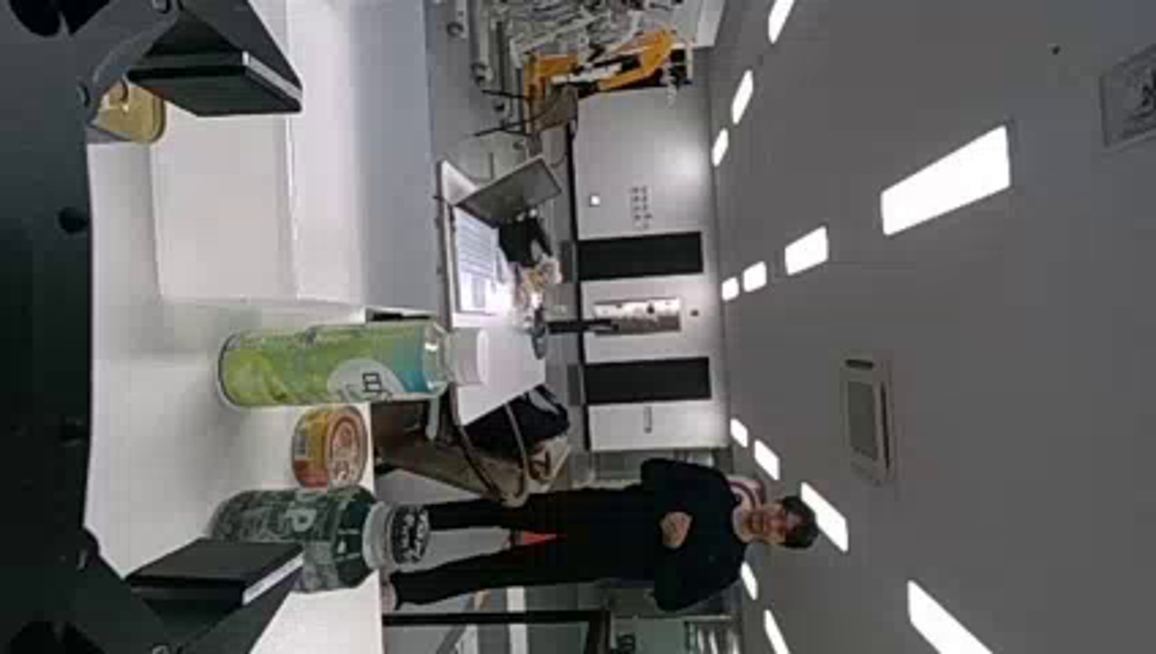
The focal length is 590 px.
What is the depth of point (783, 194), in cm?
578.9
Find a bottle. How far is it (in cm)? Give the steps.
Position in the image: (380, 361)
Endpoints: (218, 370), (485, 356)
Span in the image = √((485 − 218)² + (370 − 356)²) = 267 px
True span ≈ 18.0 cm
Depth = focal length × true span / span in the image = 590 × 18.0 / 267 = 39.8 cm
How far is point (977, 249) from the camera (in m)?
2.706
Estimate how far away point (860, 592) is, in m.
4.479
